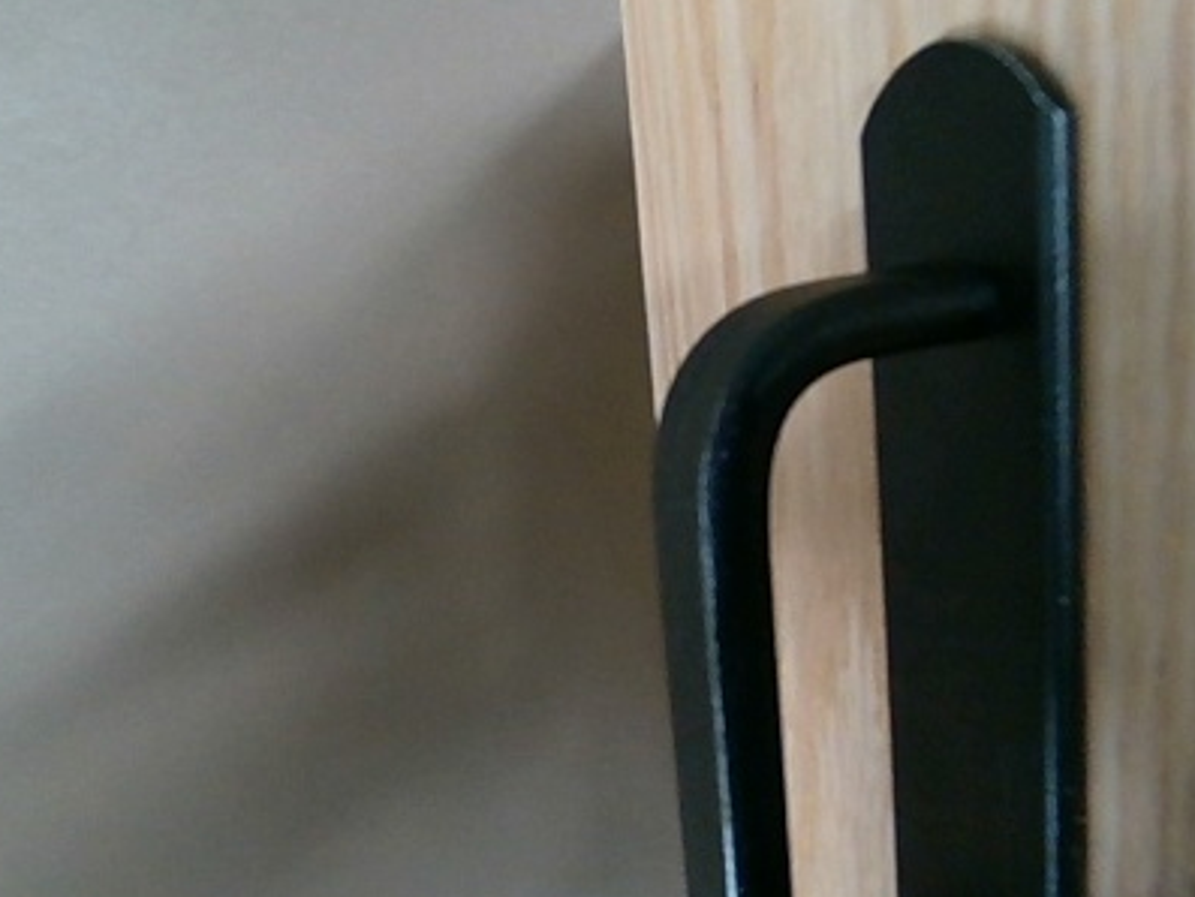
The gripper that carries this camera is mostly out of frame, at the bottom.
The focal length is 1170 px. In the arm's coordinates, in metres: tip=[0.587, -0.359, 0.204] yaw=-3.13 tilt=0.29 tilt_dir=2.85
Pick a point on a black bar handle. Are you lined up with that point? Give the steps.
Black bar handle: at (732, 684)
Going straight down, the gripper lands at: (269, 549)
Gap right in the image ~ 0.020 m
Gap up in the image ~ 0.050 m (measured in the arm's xy plane; from this camera angle, the point appears below the landing spot)
Image right, in the arm's axes = (cos(yaw), sin(yaw)) = (cos(-3.13), sin(-3.13)) = (-1.000, -0.012)
Image up, in the arm's axes = (-sin(yaw), cos(yaw)) = (0.012, -1.000)
Move = gap right * image right + gap up * image up = 0.020 * (-1.000, -0.012) + 0.050 * (0.012, -1.000) = (-0.019, -0.050) m
Target = tip + move = (0.587, -0.359) + (-0.019, -0.050) = (0.568, -0.409) m
Distance to move = sqrt((-0.019)**2 + (-0.050)**2) = 0.053 m
Lined up (within 0.02 m)? 0.053 >= 0.02, so no
